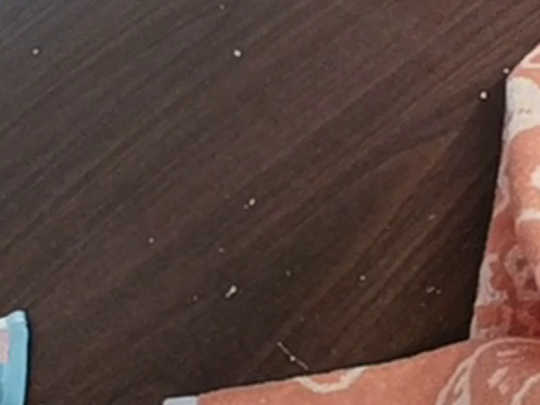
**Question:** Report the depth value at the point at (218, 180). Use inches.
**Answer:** approx. 12.5 inches

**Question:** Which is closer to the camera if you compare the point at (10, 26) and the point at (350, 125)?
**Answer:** the point at (350, 125)

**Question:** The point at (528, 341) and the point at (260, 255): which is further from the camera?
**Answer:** the point at (260, 255)

